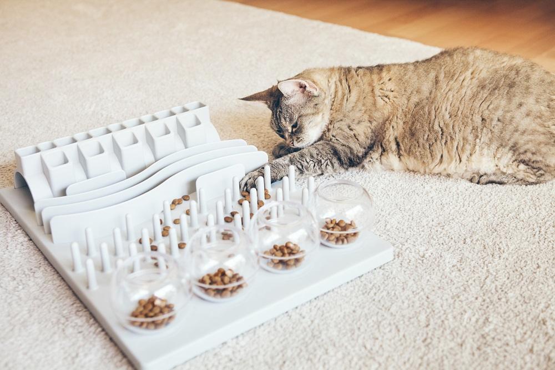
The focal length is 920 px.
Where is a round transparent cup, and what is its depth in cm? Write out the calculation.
Position in the image: (150, 293)
Opposite edges: (149, 333), (151, 251)
Size in the image = √((151 - 149)² + (333 - 251)²) = 82 px
Physical size ≈ 8.0 cm
Depth = focal length · physical size / size in the image = 920 · 8.0 / 82 = 89.8 cm
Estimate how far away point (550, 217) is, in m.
1.071
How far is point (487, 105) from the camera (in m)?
1.116
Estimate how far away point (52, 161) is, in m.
1.043
